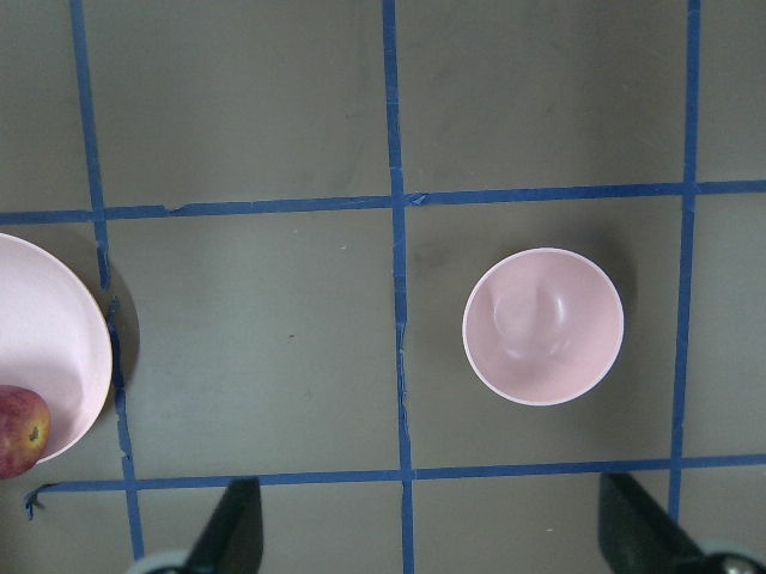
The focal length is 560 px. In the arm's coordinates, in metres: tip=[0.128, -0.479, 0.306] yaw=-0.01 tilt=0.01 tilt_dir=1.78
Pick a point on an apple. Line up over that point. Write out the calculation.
Apple: at (25, 415)
Going straight down, the gripper lands at: (404, 325)
Gap right in the picture: about -0.290 m
Gap up in the picture: about -0.056 m
Picture right, in the arm's axes = (cos(yaw), sin(yaw)) = (cos(-0.01), sin(-0.01)) = (1.000, -0.010)
Picture up, in the arm's axes = (-sin(yaw), cos(yaw)) = (0.010, 1.000)
Move = gap right * picture right + gap up * picture up = -0.290 * (1.000, -0.010) + (-0.056) * (0.010, 1.000) = (-0.291, -0.053) m
New position = tip + move = (0.128, -0.479) + (-0.291, -0.053) = (-0.163, -0.532) m
Length of the move = sqrt((-0.291)^2 + (-0.053)^2) = 0.296 m
Lined up before the move (within 0.02 m)? 0.296 >= 0.02, so no
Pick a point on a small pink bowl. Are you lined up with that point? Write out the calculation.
Small pink bowl: at (543, 322)
Going straight down, the gripper lands at: (404, 325)
Gap right in the picture: about 0.114 m
Gap up in the picture: about 0.001 m
Picture right, in the arm's axes = (cos(yaw), sin(yaw)) = (cos(-0.01), sin(-0.01)) = (1.000, -0.010)
Picture up, in the arm's axes = (-sin(yaw), cos(yaw)) = (0.010, 1.000)
Move = gap right * picture right + gap up * picture up = 0.114 * (1.000, -0.010) + 0.001 * (0.010, 1.000) = (0.114, 0.000) m
New position = tip + move = (0.128, -0.479) + (0.114, 0.000) = (0.242, -0.479) m
Length of the move = sqrt(0.114^2 + 0.000^2) = 0.114 m
Lined up (within 0.02 m)? 0.114 >= 0.02, so no
